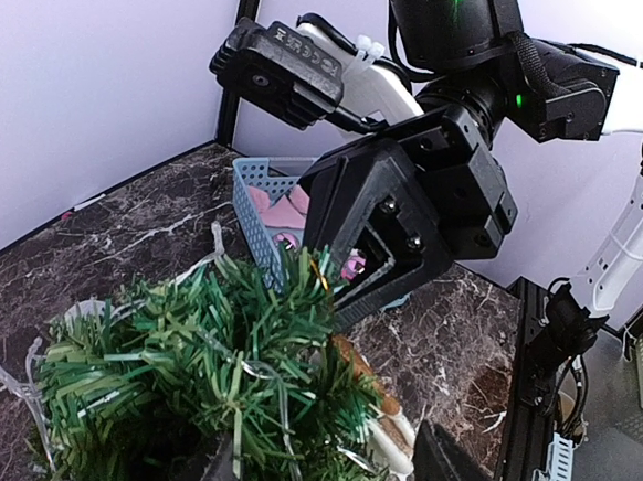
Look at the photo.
Prompt: Tell me the distance from the camera to the surface at (224,126). Give it in centimetres. Just the number.
Response: 83.1

Prompt: Which is the more distant of the surface at (281,166) and the surface at (91,220)?
Response: surface at (281,166)

Prompt: If I'm looking through this camera, how far away is the surface at (260,328) (centimetres)? Just the number.
Response: 12.6

